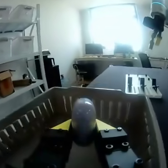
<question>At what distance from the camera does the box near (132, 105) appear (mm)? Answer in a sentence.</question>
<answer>The depth of the box near (132, 105) is 185 millimetres.</answer>
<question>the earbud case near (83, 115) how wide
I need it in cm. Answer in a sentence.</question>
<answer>The physical width of the earbud case near (83, 115) comes out to 2.5 centimetres.</answer>
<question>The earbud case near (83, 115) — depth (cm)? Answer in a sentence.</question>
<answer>The earbud case near (83, 115) has a depth from the camera of 9.1 centimetres.</answer>
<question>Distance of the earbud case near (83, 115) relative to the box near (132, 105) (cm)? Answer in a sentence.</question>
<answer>The 3D distance between the box near (132, 105) and the earbud case near (83, 115) comes to 14.3 centimetres.</answer>
